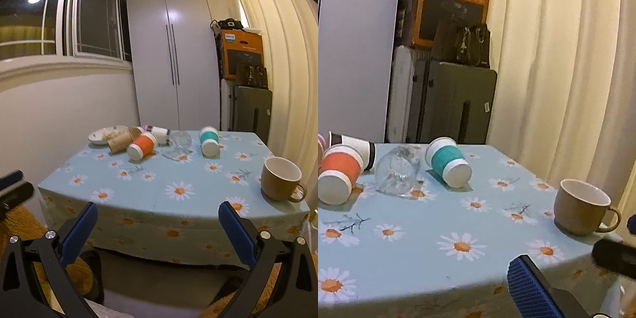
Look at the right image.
Which has more distance from the camera: the teal-sleeved cup at (x=448, y=162) or the brown mug at (x=583, y=206)?
The teal-sleeved cup

So which is further, the orange-sleeved cup at (x=340, y=172) or the table at (x=370, y=259)?
The orange-sleeved cup

please estimate depth for the surface at (x=352, y=203)
Report lengths in centimeters. A rough figure will do.
Around 43 cm

From this vantage point, how far off is the surface at (x=401, y=208)? Report lengths in centimeters. A rough figure will do.
Around 45 cm

I'd like the distance from the camera to the surface at (x=545, y=79). Report lengths in centimeters. A rough figure will do.
Around 134 cm

Is the surface at (x=599, y=83) nearer to the camera than the surface at (x=528, y=55), or the other way round?
The surface at (x=599, y=83)

